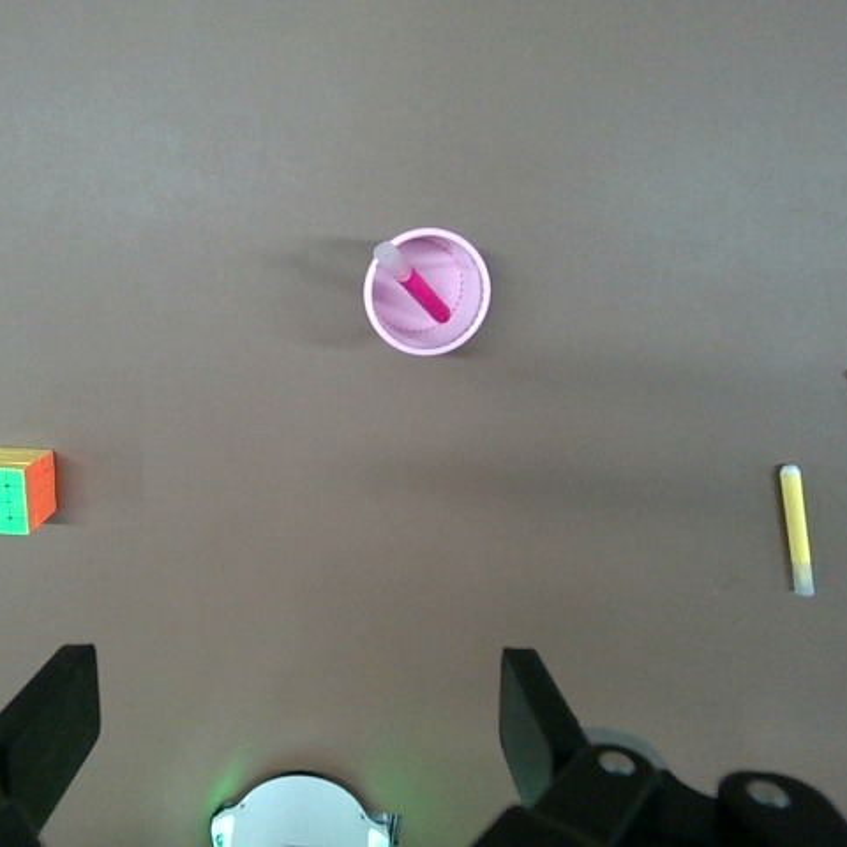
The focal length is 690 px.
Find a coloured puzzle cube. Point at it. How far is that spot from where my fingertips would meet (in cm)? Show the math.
Where the fingertips would meet: at (298, 689), depth ≈ 16.4 cm
Coloured puzzle cube: at (6, 486), depth ≈ 56.7 cm
Forward = object depth - fingertip depth = 56.7 - 16.4 = 40.3 cm
Right of the fingertips ≈ -26.9 cm
Down from the fingertips ≈ -1.6 cm
Distance = √(forward² + right² + down²) = √(40.3² + (-26.9)² + (-1.6)²) = 48.5 cm
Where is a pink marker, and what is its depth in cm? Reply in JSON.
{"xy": [390, 256], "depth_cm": 46.9}
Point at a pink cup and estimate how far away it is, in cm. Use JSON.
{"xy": [449, 269], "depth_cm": 57.0}
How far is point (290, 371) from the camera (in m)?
0.60
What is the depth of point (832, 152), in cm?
54.8
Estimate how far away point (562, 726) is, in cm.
11.7
